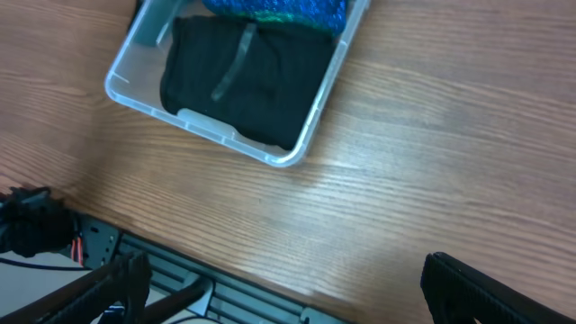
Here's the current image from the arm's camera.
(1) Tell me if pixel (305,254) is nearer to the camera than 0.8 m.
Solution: Yes
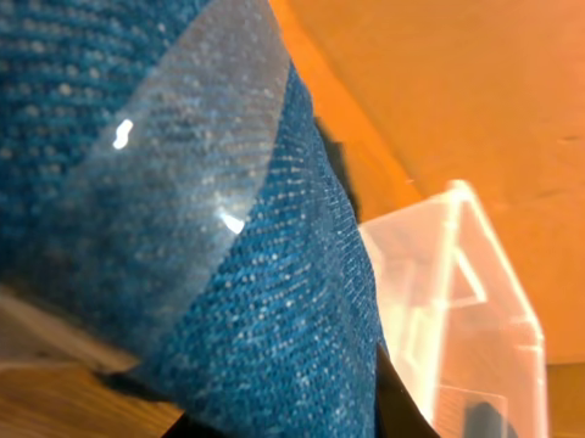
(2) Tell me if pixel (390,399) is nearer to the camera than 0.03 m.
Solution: No
